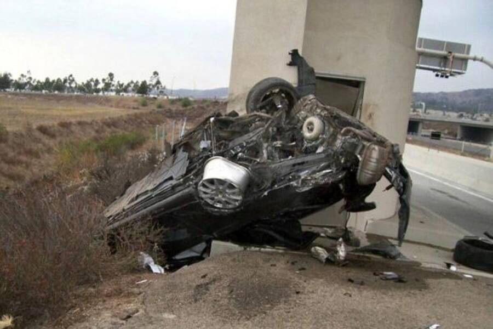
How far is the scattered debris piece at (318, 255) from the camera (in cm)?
580.1
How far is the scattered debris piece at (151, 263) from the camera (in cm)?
584.8
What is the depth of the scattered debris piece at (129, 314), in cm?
414.3
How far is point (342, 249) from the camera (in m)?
5.781
